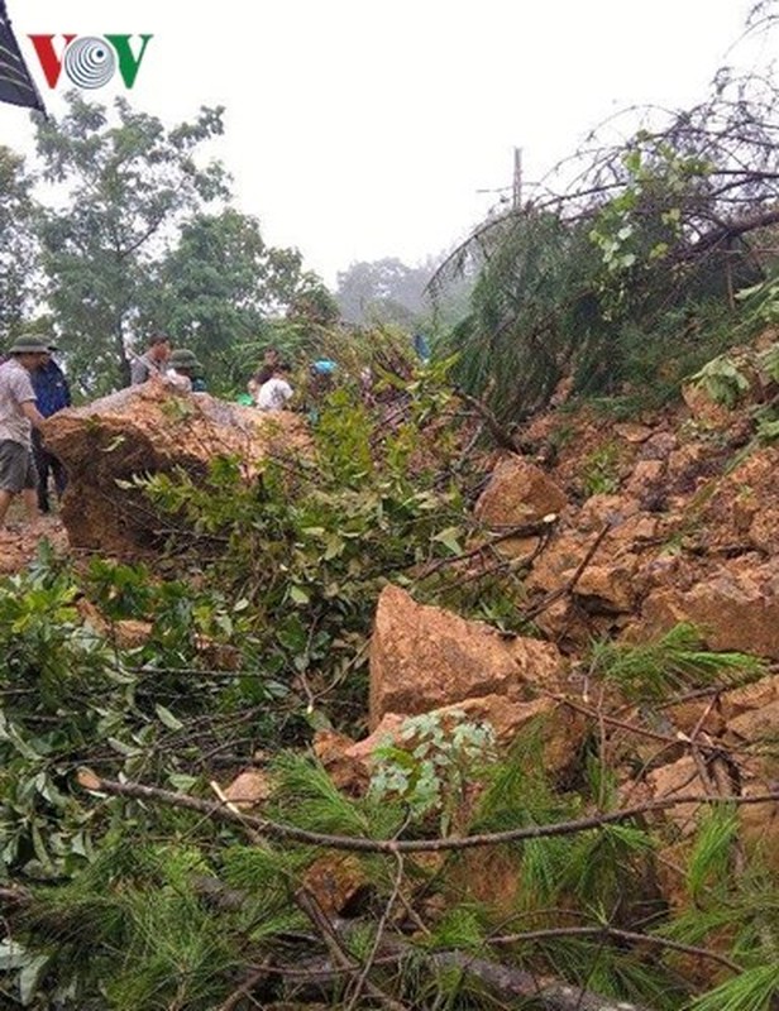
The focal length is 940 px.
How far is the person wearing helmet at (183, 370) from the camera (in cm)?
634.4
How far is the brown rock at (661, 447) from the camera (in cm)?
368.6
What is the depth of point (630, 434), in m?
3.971
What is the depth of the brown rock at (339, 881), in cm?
158.5
